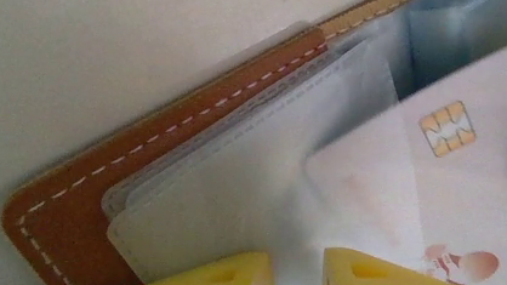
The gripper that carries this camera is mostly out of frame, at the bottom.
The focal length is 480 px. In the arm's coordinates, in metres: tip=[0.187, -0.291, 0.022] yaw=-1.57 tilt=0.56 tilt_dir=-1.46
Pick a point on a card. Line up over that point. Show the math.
Card: at (493, 245)
Spot straight below the gripper: (290, 271)
Gap right in the image ≈ 0.049 m
Gap up in the image ≈ -0.007 m, after correcting for the viewing angle (in raw pixels, the point is above the landing spot)
Image right, in the arm's axes = (cos(yaw), sin(yaw)) = (cos(-1.57), sin(-1.57)) = (0.001, -1.000)
Image up, in the arm's axes = (-sin(yaw), cos(yaw)) = (1.000, 0.001)
Move = gap right · image right + gap up · image up = 0.049 · (0.001, -1.000) + (-0.007) · (1.000, 0.001) = (-0.007, -0.049) m
Goal = tip + move = (0.187, -0.291) + (-0.007, -0.049) = (0.180, -0.340) m
Distance to move = √((-0.007)² + (-0.049)²) = 0.049 m
Lined up already (within 0.02 m)? 0.049 ≥ 0.02, so no
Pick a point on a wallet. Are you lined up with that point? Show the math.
Wallet: at (56, 221)
Spot straight below the gripper: (290, 271)
Gap right in the image ≈ -0.037 m
Gap up in the image ≈ 0.025 m
Image right, in the arm's axes = (cos(yaw), sin(yaw)) = (cos(-1.57), sin(-1.57)) = (0.001, -1.000)
Image up, in the arm's axes = (-sin(yaw), cos(yaw)) = (1.000, 0.001)
Move = gap right · image right + gap up · image up = -0.037 · (0.001, -1.000) + 0.025 · (1.000, 0.001) = (0.025, 0.037) m
Goal = tip + move = (0.187, -0.291) + (0.025, 0.037) = (0.212, -0.254) m
Distance to move = √(0.025² + 0.037²) = 0.045 m
Lined up (within 0.02 m)? 0.045 ≥ 0.02, so no
